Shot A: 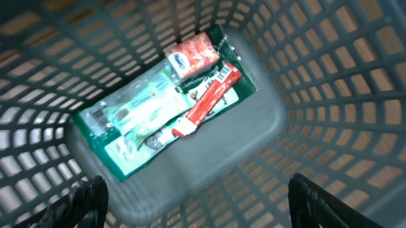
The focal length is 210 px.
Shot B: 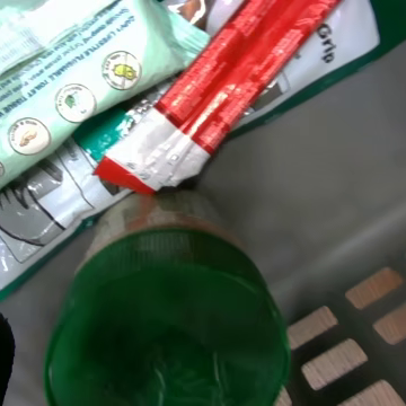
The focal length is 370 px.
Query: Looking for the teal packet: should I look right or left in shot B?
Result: left
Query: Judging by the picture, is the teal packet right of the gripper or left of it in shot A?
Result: left
